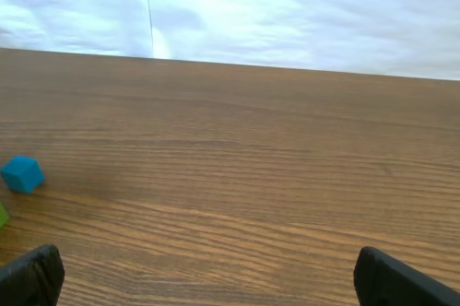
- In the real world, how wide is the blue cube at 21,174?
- 4.1 cm
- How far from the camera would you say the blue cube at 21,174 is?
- 30.3 cm
